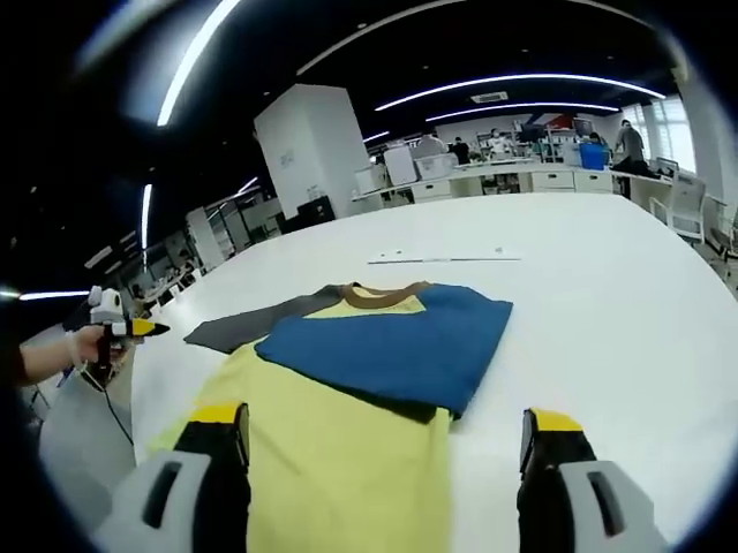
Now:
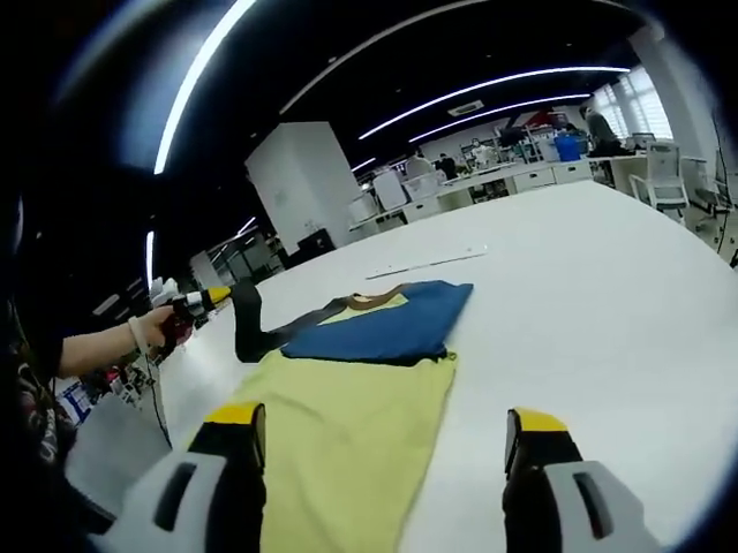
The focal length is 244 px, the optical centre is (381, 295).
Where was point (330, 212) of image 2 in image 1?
[335, 180]
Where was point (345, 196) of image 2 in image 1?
[353, 165]
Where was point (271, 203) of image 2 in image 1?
[275, 164]
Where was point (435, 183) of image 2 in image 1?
[447, 166]
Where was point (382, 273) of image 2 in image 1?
[389, 260]
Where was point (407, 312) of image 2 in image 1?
[424, 325]
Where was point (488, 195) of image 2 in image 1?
[498, 186]
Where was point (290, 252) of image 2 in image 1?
[288, 217]
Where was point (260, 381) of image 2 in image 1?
[228, 386]
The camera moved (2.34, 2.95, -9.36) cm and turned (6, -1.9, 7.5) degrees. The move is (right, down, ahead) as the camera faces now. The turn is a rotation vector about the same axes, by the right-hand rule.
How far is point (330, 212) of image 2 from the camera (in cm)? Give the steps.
Same point in image 1: (335, 180)
Lens distortion: too large to triangulate
Depth by eye ≈ 284.5 cm
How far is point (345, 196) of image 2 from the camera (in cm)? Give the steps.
Same point in image 1: (353, 165)
Lens distortion: too large to triangulate
Depth by eye ≈ 311.5 cm
